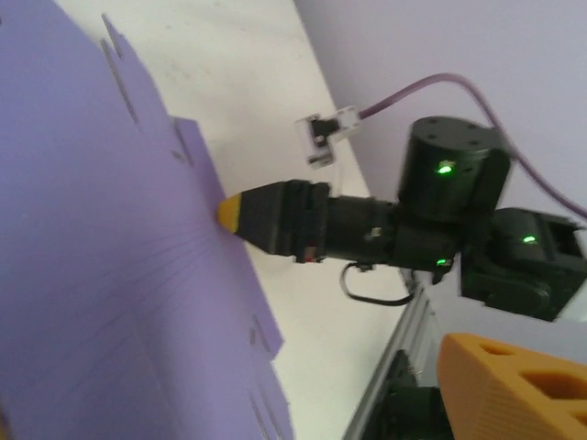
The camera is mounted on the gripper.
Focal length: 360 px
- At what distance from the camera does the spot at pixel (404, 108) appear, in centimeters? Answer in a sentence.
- From where the picture was taken, the spot at pixel (404, 108) is about 66 cm away.
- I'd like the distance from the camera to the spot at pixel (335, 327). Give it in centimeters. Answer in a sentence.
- In this image, the depth of the spot at pixel (335, 327) is roughly 45 cm.
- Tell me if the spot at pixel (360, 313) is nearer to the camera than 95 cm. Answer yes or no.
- Yes
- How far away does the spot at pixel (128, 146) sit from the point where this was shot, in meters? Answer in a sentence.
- In this image, the depth of the spot at pixel (128, 146) is roughly 0.28 m.
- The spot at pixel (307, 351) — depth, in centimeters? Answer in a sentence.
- The spot at pixel (307, 351) has a depth from the camera of 39 cm.
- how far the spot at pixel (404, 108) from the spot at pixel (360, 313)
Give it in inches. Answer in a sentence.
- The Euclidean distance from the spot at pixel (404, 108) to the spot at pixel (360, 313) measures 15 in.
